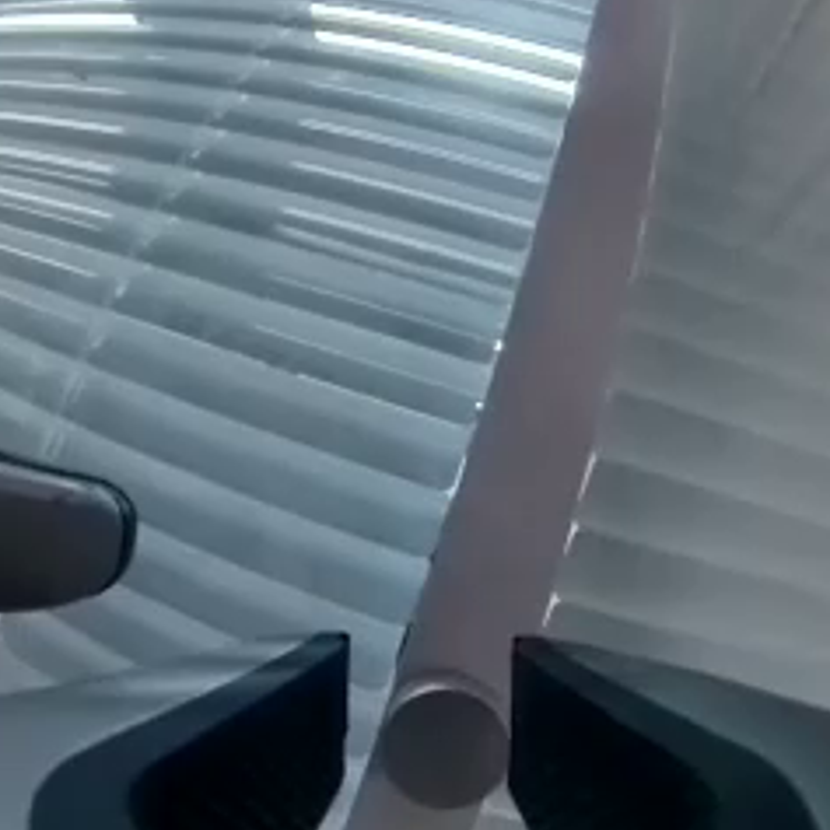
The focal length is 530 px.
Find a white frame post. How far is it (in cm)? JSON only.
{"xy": [537, 281], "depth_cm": 16.1}
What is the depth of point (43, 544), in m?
0.082
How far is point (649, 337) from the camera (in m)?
0.177
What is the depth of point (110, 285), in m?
0.197
